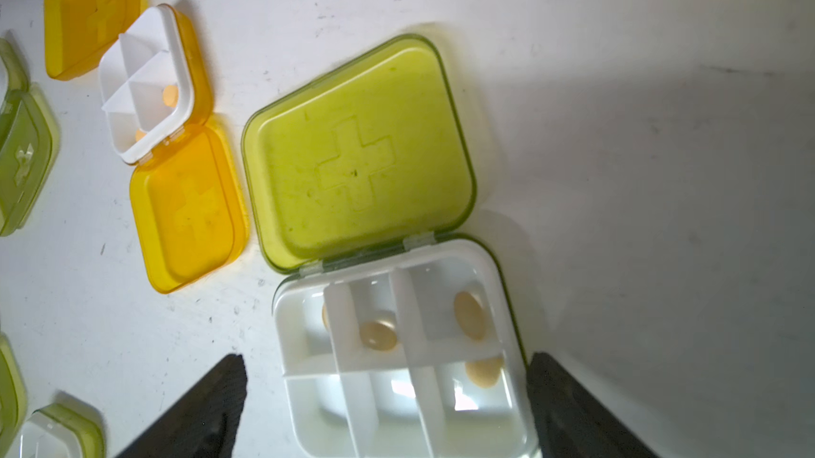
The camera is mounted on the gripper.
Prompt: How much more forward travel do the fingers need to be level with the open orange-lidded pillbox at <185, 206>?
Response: 0.091 metres

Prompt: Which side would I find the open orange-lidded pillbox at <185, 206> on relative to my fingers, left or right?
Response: Left

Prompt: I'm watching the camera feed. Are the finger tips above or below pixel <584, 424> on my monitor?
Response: Above

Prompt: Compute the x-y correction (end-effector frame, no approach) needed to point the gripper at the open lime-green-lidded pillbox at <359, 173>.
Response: 0.012 metres to the left / 0.032 metres up

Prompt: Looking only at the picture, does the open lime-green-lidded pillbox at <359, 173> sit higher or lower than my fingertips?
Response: Higher

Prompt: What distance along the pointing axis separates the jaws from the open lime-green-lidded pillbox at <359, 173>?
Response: 0.063 metres

